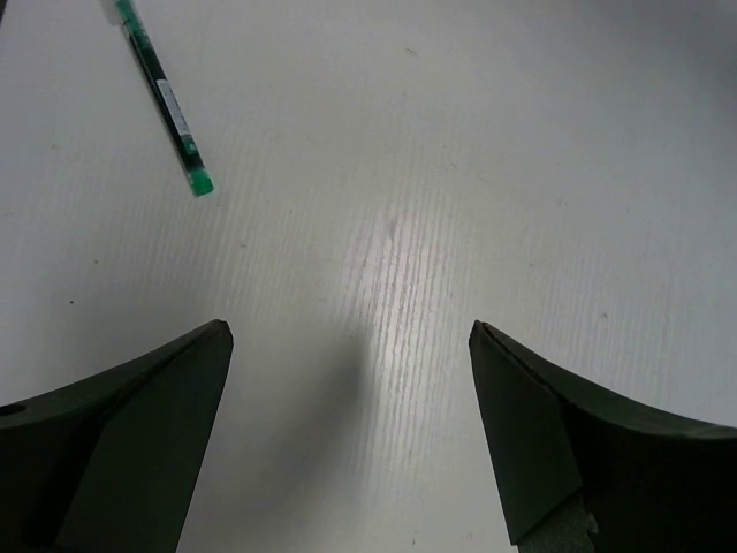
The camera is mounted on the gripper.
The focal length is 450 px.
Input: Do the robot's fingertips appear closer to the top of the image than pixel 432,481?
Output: yes
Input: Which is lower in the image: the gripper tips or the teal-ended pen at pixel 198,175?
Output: the gripper tips
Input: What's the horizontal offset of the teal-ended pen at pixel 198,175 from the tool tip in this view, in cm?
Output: left: 8.0
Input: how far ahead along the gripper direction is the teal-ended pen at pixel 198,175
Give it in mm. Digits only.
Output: 102
